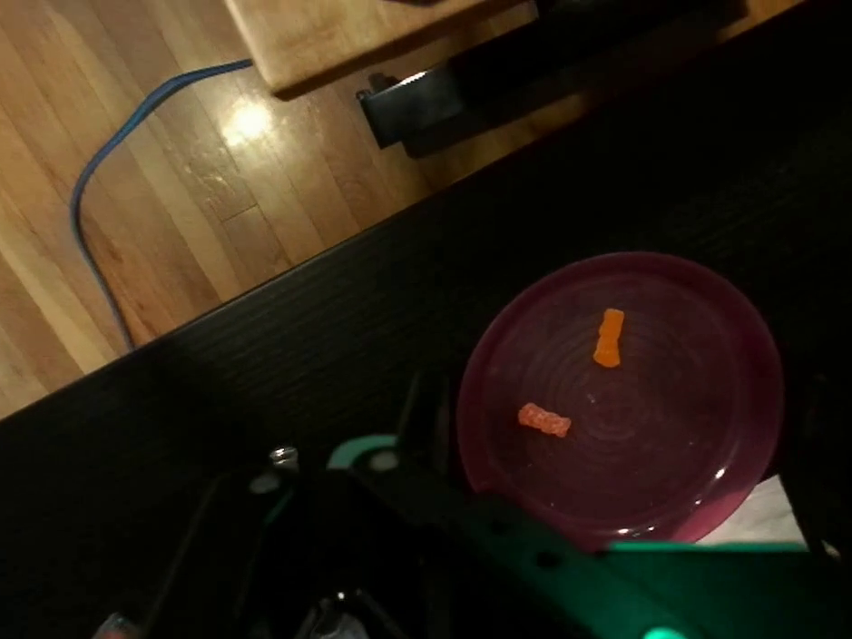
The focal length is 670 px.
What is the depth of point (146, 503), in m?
0.38
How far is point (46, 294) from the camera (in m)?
1.08
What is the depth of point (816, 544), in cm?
42.2
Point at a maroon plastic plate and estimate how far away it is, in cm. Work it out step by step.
Position in the image: (656, 466)
Edge pixels: (491, 325), (763, 472)
Span in pixels = √((763 - 491)² + (472 - 325)²) = 309 px
Actual span ≈ 18.1 cm
Depth = focal length × actual span / span in pixels = 670 × 18.1 / 309 = 39.2 cm
